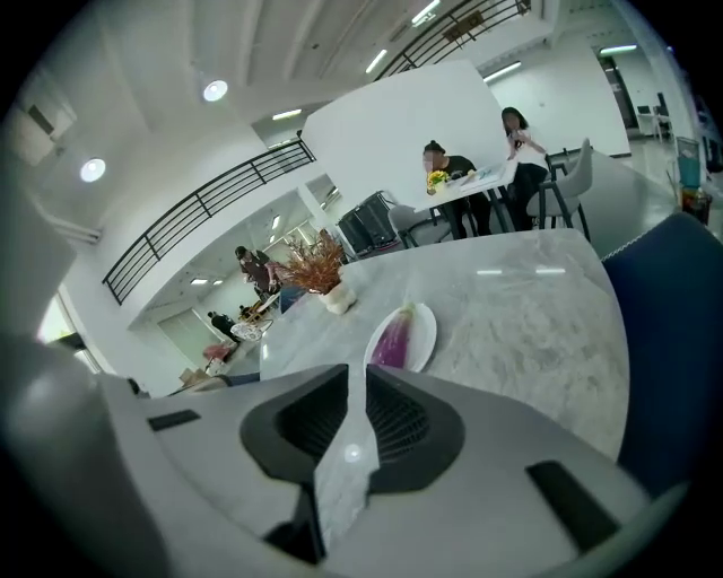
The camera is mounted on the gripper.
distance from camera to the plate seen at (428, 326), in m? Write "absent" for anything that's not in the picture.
Roughly 0.282 m from the viewpoint.
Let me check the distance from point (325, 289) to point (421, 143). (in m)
Around 3.123 m, point to point.
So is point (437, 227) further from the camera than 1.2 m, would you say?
yes
